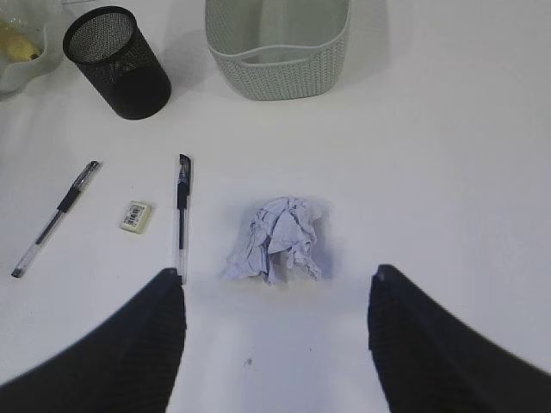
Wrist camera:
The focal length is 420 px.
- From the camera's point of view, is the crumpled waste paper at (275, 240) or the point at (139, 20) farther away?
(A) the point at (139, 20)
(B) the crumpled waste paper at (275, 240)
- (A)
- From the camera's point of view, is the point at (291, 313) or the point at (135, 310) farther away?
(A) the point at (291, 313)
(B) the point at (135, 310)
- (A)
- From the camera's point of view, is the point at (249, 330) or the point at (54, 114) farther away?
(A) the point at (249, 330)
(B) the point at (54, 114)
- (B)
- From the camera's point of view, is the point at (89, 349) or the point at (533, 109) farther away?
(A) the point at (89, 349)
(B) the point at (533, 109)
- (B)
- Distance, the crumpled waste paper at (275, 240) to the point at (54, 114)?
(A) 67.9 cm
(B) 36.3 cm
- (B)
